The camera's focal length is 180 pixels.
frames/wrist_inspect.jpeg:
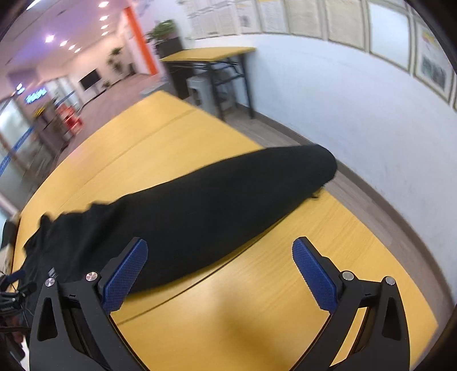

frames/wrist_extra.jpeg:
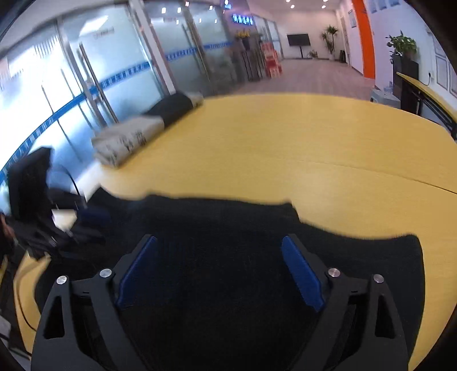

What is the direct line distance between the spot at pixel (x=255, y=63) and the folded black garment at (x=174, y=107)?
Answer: 3.91 metres.
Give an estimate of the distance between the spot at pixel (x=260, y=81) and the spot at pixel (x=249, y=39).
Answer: 1.19 metres.
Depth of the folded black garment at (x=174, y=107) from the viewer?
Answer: 0.61 metres.
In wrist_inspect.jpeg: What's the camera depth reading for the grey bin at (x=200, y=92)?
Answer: 1.53 metres.
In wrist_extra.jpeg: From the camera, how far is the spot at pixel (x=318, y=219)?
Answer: 0.18 metres.
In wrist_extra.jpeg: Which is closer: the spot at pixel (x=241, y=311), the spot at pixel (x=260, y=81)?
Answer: The spot at pixel (x=241, y=311).
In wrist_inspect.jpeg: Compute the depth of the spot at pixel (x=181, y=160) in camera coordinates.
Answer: 0.37 metres.
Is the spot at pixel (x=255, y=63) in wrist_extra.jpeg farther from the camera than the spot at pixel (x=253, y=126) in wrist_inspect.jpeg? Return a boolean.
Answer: True
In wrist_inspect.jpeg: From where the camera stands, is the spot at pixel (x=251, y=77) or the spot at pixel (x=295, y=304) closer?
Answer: The spot at pixel (x=295, y=304).
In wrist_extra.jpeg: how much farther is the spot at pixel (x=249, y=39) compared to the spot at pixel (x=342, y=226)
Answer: 2.82 metres.
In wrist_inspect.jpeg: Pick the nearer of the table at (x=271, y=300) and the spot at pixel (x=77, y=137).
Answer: The table at (x=271, y=300).
